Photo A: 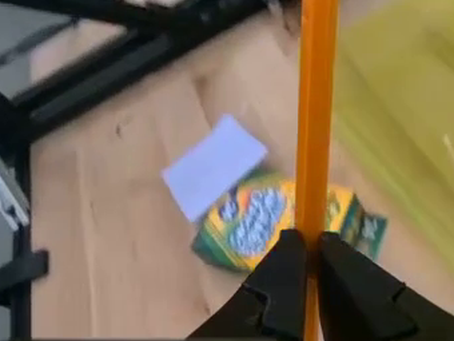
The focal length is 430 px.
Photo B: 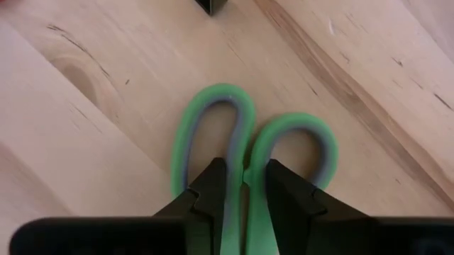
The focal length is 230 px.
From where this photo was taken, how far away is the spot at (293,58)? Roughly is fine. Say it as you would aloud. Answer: Ten centimetres.
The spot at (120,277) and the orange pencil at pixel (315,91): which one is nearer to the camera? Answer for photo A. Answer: The orange pencil at pixel (315,91).
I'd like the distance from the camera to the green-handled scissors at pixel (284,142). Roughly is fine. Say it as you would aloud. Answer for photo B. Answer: Ten centimetres.
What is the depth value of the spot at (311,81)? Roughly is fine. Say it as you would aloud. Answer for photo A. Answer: Nine centimetres.
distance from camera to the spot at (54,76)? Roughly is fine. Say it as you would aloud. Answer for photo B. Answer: Nine centimetres.
